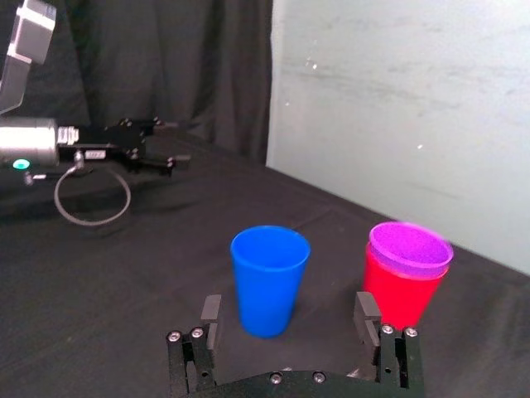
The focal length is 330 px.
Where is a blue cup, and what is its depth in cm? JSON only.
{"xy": [270, 278], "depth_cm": 24.4}
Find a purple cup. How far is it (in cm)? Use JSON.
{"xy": [410, 248], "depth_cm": 29.7}
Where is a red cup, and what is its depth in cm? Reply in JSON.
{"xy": [400, 295], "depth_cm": 25.5}
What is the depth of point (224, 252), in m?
0.396
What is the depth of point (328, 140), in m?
0.888
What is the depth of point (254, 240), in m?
0.295
